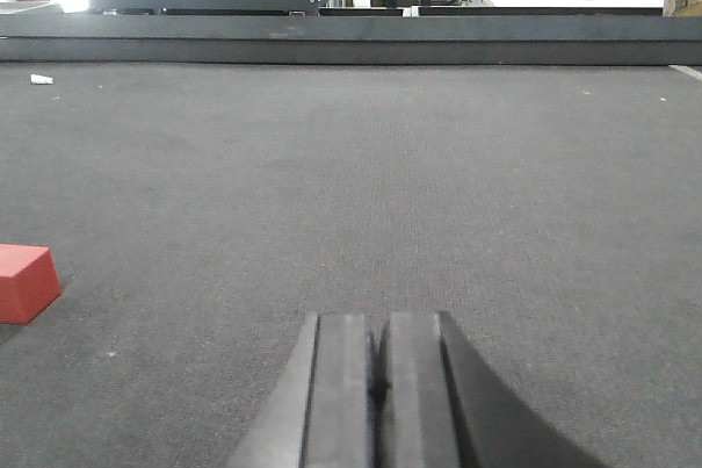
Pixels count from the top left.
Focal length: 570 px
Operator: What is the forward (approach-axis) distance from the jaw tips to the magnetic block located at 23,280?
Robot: 8.0 in
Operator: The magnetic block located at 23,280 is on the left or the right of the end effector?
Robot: left
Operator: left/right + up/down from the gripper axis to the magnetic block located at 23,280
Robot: left by 8.1 in, down by 3.9 in
